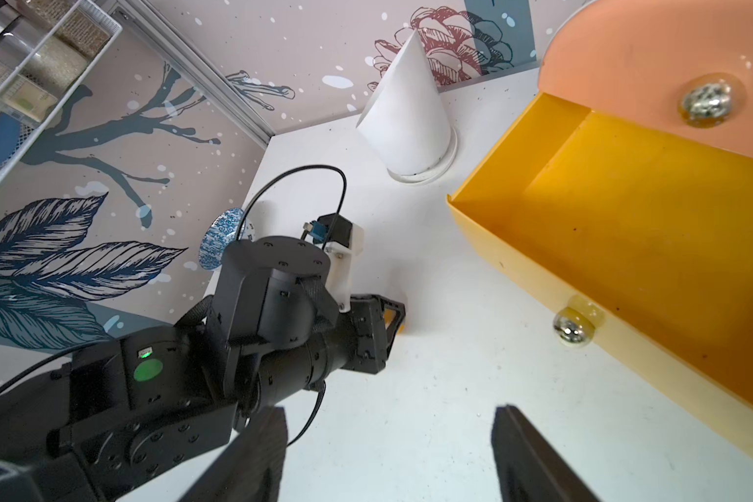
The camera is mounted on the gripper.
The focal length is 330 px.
* **sideways offset of the yellow drawer at pixel x=696, y=245 from fingertips:** Right: 21.2 cm.
* **remaining fingertip advance to the yellow drawer at pixel x=696, y=245:** 13.9 cm.
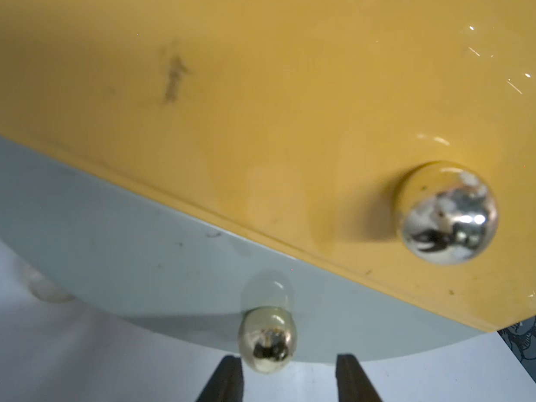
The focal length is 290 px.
* **sideways offset of the round metal knob at pixel x=454, y=188 from fingertips:** Right: 3.4 cm.
